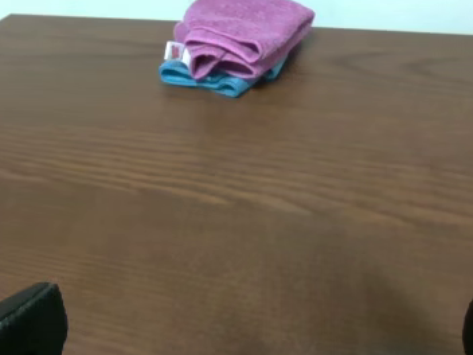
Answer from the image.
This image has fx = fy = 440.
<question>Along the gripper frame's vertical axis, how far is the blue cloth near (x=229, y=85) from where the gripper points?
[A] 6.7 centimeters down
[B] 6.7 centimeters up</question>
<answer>A</answer>
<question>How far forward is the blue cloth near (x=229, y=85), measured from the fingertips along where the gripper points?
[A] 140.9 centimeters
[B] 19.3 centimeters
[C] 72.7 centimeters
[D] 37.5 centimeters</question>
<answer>D</answer>
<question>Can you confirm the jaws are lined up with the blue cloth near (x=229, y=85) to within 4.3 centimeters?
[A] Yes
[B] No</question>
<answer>B</answer>
